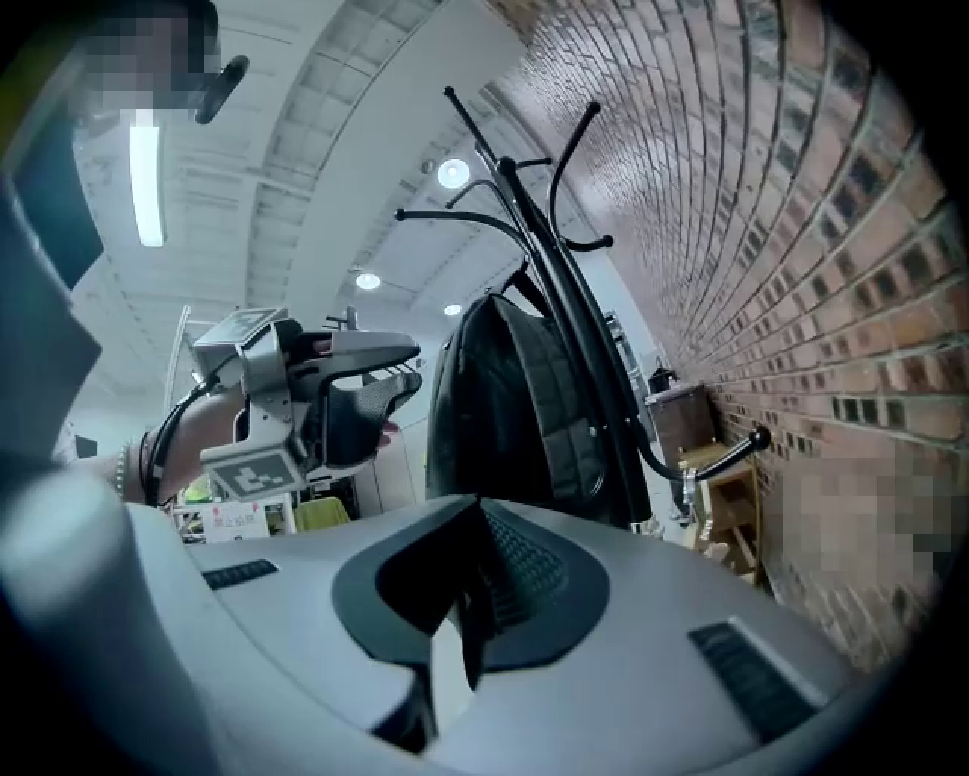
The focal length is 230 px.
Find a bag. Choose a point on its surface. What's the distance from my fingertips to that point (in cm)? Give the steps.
Where the fingertips would meet: pixel (468, 493), depth ≈ 10.7 cm
Bag: pixel (509, 432), depth ≈ 23.3 cm
Forward = object depth − fingertip depth = 23.3 − 10.7 = 12.6 cm
Right of the fingertips ≈ 3.5 cm
Down from the fingertips ≈ -0.4 cm
Straight-line distance = √(forward² + right² + down²) = √(12.6² + 3.5² + (-0.4)²) = 13.1 cm
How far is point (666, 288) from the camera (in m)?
1.431
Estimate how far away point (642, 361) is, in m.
4.082
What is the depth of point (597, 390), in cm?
23.2
